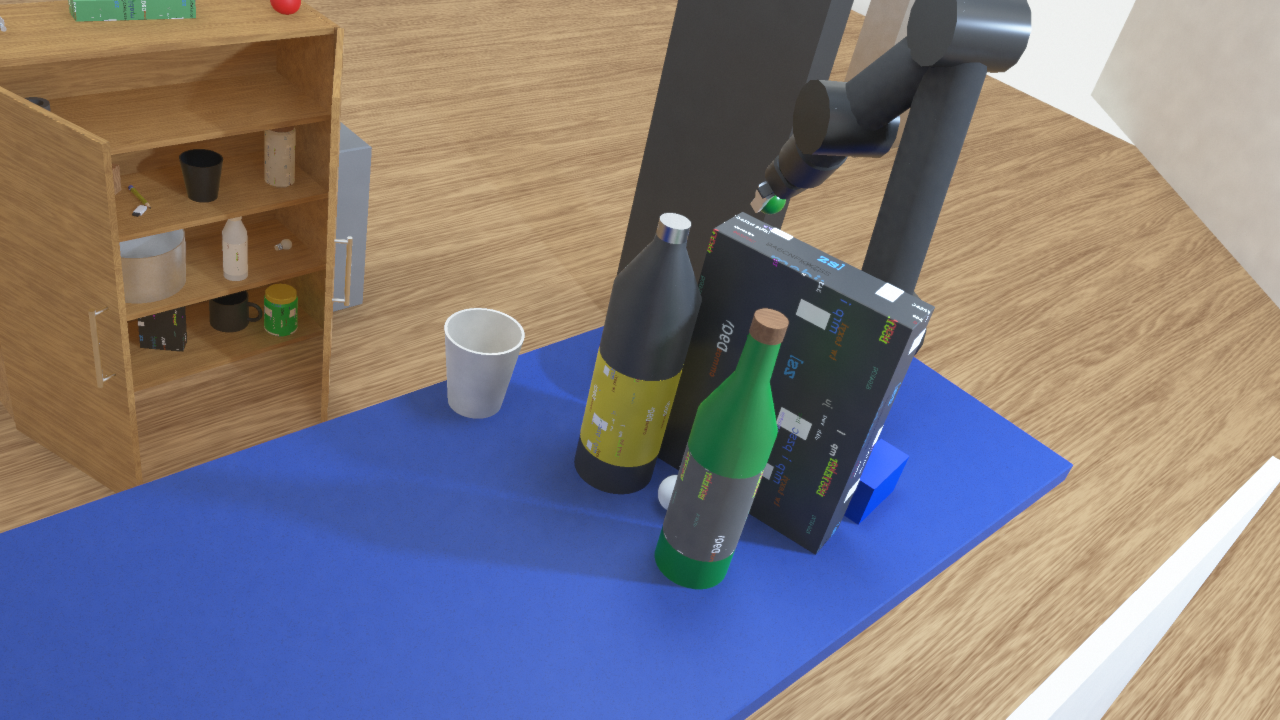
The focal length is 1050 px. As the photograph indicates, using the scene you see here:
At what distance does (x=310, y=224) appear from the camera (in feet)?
8.317

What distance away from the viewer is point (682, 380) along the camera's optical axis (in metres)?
1.120

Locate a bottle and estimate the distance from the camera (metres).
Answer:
(639, 362), 1.023 metres

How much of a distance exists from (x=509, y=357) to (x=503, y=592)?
0.866ft

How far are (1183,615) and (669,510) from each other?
195.8cm

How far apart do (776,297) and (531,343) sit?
6.053ft

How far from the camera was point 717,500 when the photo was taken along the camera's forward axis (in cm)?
96.8

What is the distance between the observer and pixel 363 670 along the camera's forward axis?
887 millimetres

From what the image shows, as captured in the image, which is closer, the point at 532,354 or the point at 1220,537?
the point at 1220,537

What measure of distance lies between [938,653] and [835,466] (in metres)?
1.340

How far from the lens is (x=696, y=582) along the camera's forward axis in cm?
103.2

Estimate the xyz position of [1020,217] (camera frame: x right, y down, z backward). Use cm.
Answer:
(150.5, -56.4, -415.6)

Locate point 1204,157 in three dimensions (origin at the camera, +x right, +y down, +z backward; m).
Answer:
(2.463, -0.883, -4.584)

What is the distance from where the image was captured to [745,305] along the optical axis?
103.5cm

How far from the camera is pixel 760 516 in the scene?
1133 millimetres

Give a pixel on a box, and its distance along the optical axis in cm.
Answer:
(814, 371), 102.0 cm

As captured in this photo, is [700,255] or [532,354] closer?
[532,354]

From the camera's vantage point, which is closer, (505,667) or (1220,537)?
(505,667)

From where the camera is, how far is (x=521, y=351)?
276.9 centimetres
